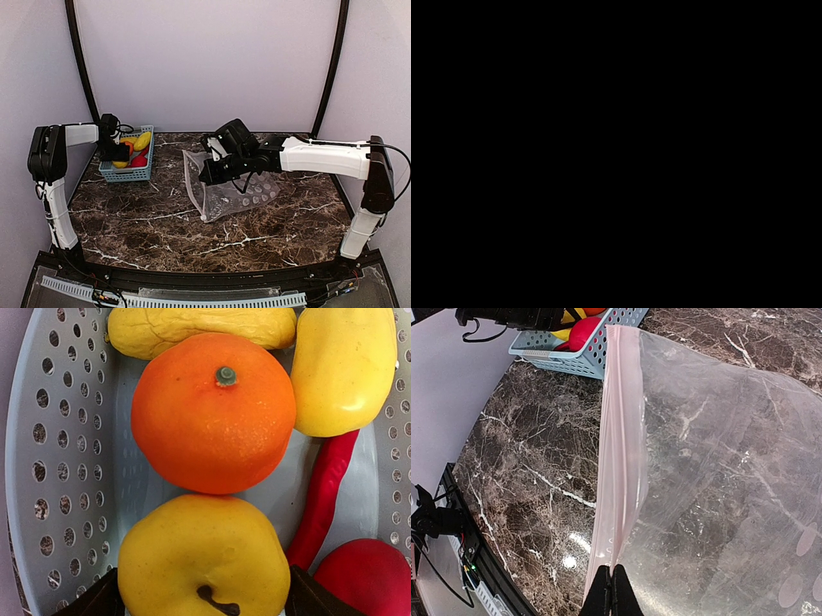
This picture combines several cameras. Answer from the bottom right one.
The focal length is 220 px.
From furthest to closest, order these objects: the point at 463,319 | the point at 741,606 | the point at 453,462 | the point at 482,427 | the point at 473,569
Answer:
the point at 453,462 → the point at 482,427 → the point at 473,569 → the point at 463,319 → the point at 741,606

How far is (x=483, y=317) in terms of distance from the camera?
0.772 feet

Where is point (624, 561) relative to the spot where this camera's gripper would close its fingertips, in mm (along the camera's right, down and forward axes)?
(17, 71, 162)

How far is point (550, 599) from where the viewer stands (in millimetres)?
283

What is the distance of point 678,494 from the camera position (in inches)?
9.81

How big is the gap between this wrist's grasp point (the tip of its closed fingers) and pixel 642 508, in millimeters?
174

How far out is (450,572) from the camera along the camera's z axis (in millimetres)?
414

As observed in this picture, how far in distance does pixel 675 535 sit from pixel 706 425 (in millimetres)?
139

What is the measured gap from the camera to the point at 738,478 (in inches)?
8.76

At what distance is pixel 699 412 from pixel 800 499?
167 millimetres

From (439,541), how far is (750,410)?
0.758 meters

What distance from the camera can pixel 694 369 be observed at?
277 millimetres

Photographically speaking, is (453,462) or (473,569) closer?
(473,569)

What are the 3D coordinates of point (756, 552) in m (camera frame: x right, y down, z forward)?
(0.162, 0.100, 0.192)

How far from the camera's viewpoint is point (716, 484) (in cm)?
23.2

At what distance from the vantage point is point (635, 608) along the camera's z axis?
2.41 inches

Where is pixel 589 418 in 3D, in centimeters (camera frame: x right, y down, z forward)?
(-3.2, -6.7, 33.2)

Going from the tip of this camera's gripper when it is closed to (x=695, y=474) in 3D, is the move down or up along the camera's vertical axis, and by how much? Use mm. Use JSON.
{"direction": "up", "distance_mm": 38}

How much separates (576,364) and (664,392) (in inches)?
5.37

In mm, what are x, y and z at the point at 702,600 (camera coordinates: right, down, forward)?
(105, 159, 203)

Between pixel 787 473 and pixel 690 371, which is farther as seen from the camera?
pixel 690 371

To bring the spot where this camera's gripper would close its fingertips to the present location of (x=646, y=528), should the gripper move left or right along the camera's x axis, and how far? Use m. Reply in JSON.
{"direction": "right", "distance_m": 0.043}

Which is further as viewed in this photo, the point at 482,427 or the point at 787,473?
the point at 482,427

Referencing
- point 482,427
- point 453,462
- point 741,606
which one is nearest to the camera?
point 741,606

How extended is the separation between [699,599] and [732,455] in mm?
173

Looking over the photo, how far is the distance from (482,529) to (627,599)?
1.403ft

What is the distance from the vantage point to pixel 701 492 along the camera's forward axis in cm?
23.8
